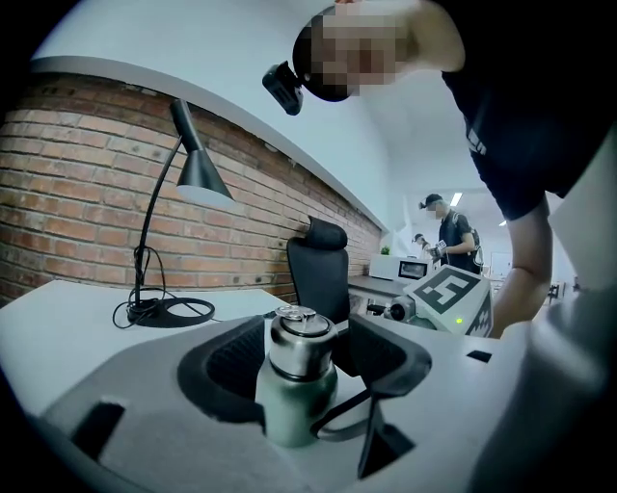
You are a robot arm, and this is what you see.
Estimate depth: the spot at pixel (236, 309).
38.1 cm
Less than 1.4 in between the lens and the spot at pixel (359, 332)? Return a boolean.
false
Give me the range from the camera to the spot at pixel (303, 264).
71.8 cm
